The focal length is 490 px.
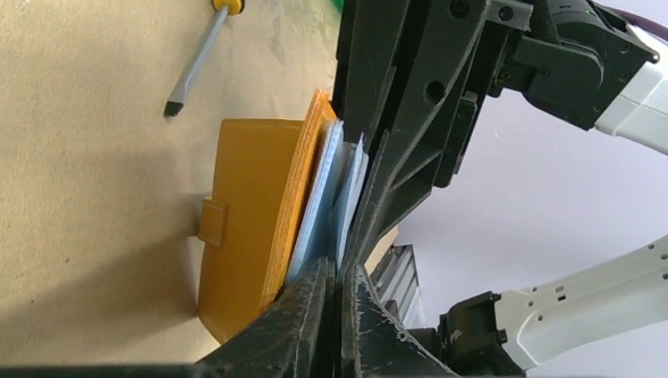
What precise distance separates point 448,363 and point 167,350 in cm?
32.8

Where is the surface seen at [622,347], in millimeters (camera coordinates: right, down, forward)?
(454, 251, 735)

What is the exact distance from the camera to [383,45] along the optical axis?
196 mm

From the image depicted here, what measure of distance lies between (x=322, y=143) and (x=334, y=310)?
0.152 feet

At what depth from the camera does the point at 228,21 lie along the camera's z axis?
0.331 metres

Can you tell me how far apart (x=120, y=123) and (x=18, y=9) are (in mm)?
58

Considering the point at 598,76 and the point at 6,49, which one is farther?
the point at 598,76

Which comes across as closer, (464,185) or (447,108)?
(447,108)

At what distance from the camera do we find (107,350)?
19.9 centimetres

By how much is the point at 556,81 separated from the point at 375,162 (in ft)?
0.441

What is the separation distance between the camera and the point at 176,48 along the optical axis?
0.272 metres

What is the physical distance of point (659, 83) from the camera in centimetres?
26.8

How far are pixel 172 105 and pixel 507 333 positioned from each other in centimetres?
37.3

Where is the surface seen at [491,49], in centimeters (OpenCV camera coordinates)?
(7.3, -6.4, 22.1)

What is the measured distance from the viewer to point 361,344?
8.3 centimetres

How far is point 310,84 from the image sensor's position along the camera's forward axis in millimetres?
469

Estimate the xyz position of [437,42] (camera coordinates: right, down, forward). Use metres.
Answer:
(0.041, -0.058, 0.191)

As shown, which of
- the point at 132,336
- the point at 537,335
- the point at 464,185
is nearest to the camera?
the point at 132,336

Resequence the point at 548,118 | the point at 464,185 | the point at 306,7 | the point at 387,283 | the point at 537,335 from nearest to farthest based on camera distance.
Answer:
the point at 537,335 → the point at 306,7 → the point at 387,283 → the point at 548,118 → the point at 464,185

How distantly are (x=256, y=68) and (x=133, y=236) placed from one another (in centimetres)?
18.3

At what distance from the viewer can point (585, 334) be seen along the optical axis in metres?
0.431

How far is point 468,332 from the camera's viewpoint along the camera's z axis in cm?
48.5

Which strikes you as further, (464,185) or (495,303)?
(464,185)
